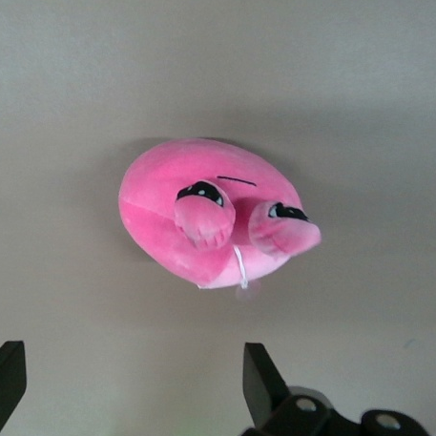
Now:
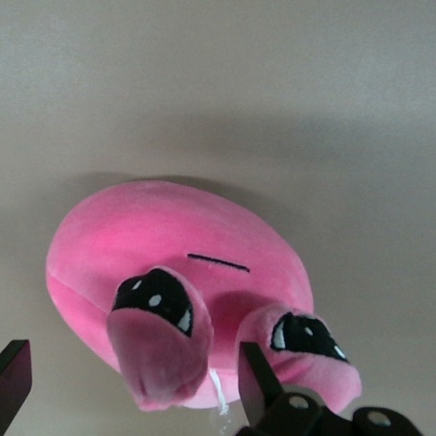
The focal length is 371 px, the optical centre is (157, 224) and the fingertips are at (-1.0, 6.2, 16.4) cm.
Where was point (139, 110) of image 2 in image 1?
[175, 91]
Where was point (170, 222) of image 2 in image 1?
[204, 158]
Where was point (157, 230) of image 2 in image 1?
[197, 163]
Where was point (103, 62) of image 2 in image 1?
[148, 58]
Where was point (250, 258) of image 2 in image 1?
[256, 178]
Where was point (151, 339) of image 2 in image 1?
[202, 207]
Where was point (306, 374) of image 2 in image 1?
[288, 226]
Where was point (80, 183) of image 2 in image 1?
[135, 147]
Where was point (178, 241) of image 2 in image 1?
[211, 169]
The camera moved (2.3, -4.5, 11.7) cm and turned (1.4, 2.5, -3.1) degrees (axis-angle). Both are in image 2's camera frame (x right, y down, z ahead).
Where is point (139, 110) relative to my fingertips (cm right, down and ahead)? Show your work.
In image 1: (175, 91)
Lens distortion: small
Corrected for the turn = (175, 91) rotated by (-1.4, -2.5, 3.1) degrees = (166, 102)
Disparity in x = 166 - 139 = 27 px
Pixels from centre = 166 - 157 = 9 px
Depth = (focal length * move right - pixels from centre * move ahead) / disparity = (371 * 2.3 - 9 * 11.7) / 27 = (853.3 - 105.3) / 27 = 748 / 27 = 27.7 cm
Right of the camera = (x - centre x) * depth / focal length = (139 - 157) * 27.7 / 371 = -1.3 cm
Down from the camera = (y - centre y) * depth / focal length = (110 - 224) * 27.7 / 371 = -8.5 cm
Offset = (right, down, depth) - fingertips = (-1.3, -8.5, 27.7) - (-1.0, 6.2, 16.4) = (-0.3, -14.7, 11.3) cm
Between the fingers? no
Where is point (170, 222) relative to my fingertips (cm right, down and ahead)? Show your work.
In image 1: (204, 158)
Lens distortion: small
Corrected for the turn = (204, 158) rotated by (-1.4, -2.5, 3.1) degrees = (191, 170)
Disparity in y = 170 - 222 = -52 px
Pixels from centre = 170 - 224 = -54 px
Depth = (focal length * move down - pixels from centre * move ahead) / disparity = (371 * (-4.5) - (-54) * 11.7) / (-52) = (-1669.5 - (-631.8)) / (-52) = -1037.7 / (-52) = 20.0 cm
Right of the camera = (x - centre x) * depth / focal length = (170 - 157) * 20.0 / 371 = 0.7 cm
Down from the camera = (y - centre y) * depth / focal length = (222 - 224) * 20.0 / 371 = -0.1 cm
Offset = (right, down, depth) - fingertips = (0.7, -0.1, 20.0) - (-1.0, 6.2, 16.4) = (1.7, -6.3, 3.6) cm
Between the fingers? no
